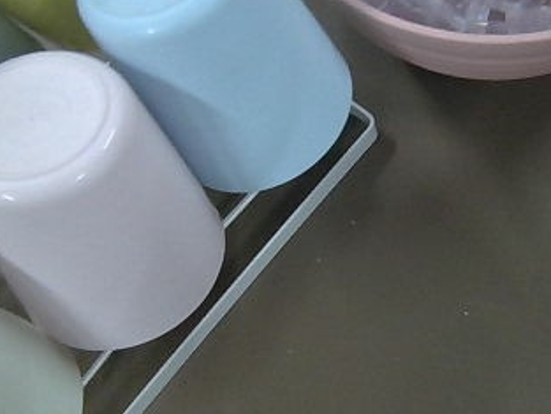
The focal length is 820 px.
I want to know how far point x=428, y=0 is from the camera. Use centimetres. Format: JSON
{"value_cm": 35.3}
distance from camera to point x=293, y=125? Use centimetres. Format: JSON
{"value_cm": 28.5}
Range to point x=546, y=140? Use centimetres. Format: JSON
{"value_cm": 37.3}
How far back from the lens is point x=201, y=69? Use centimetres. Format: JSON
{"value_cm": 25.6}
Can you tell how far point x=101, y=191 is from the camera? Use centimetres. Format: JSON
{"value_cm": 24.1}
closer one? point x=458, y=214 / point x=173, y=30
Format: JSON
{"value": "point x=173, y=30"}
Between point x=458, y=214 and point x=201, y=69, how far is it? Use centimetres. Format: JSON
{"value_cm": 16.3}
